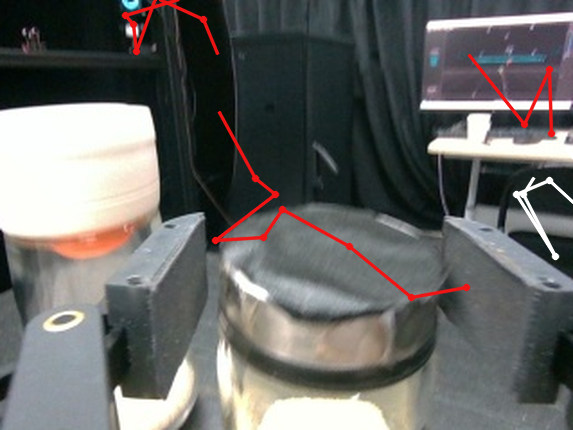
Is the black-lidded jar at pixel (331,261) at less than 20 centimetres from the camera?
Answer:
Yes.
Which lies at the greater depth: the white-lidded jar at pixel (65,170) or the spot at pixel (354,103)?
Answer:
The spot at pixel (354,103).
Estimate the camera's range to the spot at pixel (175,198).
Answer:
159.4 centimetres.
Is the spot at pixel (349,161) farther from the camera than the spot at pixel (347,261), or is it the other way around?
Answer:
The spot at pixel (349,161).
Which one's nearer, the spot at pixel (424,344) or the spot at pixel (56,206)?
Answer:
The spot at pixel (424,344).
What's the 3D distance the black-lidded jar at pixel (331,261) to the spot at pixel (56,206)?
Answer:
9.1 centimetres.
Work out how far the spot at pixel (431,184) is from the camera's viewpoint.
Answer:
209.2 centimetres.
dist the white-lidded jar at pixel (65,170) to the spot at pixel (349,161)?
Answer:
205.9 centimetres.
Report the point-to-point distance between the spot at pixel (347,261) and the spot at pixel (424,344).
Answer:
2.0 centimetres.
